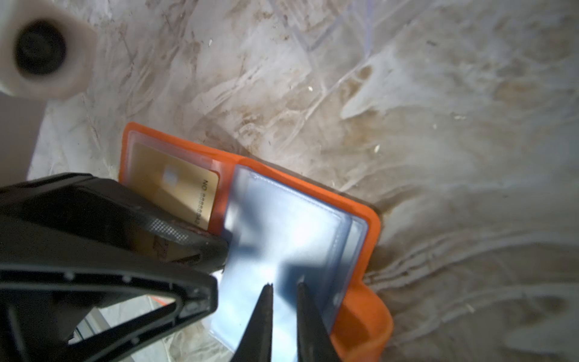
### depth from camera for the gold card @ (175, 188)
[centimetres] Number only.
11.4

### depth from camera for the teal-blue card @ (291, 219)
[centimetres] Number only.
9.7

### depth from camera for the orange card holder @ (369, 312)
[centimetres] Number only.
8.5

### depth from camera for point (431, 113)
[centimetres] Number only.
7.4

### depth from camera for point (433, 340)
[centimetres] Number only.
7.7

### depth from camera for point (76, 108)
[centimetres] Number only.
22.9

